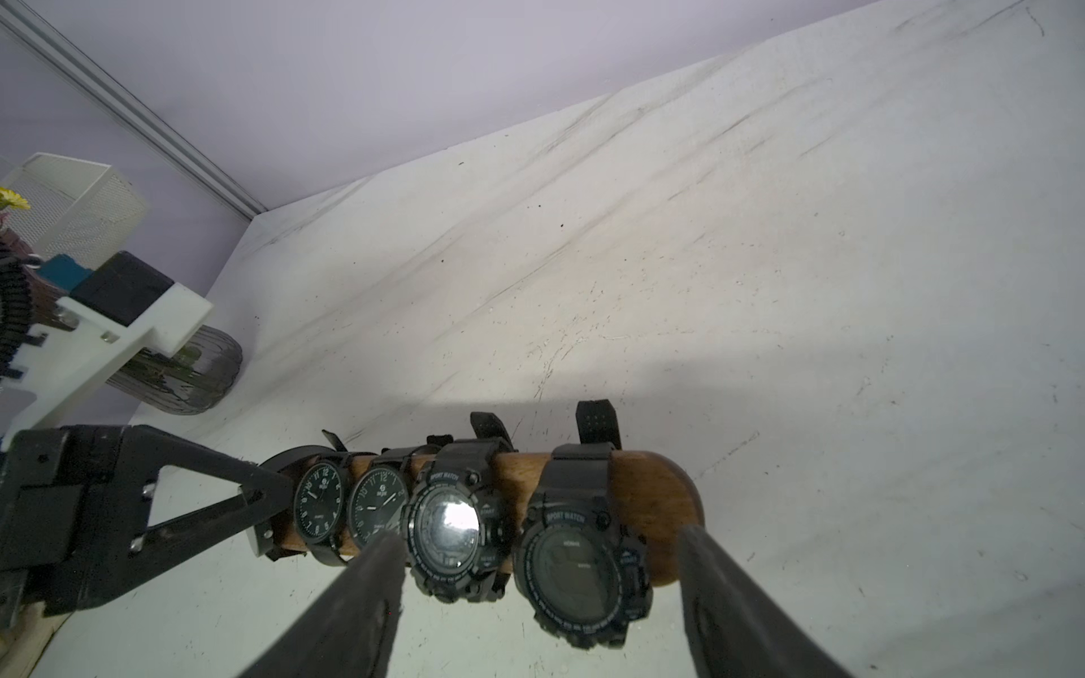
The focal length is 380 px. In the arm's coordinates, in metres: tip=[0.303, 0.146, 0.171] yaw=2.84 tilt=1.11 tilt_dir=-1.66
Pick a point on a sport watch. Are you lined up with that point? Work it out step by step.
Sport watch: at (579, 562)
Where the gripper would land, going straight down: (588, 565)
Error right in the picture: about -0.003 m
Error up in the picture: about 0.001 m
Picture right, in the arm's axes = (cos(yaw), sin(yaw)) = (cos(2.84), sin(2.84)) = (-0.955, 0.297)
Picture up, in the arm's axes = (-sin(yaw), cos(yaw)) = (-0.297, -0.955)
Move = error right * picture right + error up * picture up = -0.003 * (-0.955, 0.297) + 0.001 * (-0.297, -0.955) = (0.003, -0.002) m
Target = tip + move = (0.303, 0.146) + (0.003, -0.002) = (0.306, 0.144) m
Length of the move = sqrt(0.003^2 + (-0.002)^2) = 0.004 m
Lined up (within 0.02 m)? 0.004 < 0.02, so yes
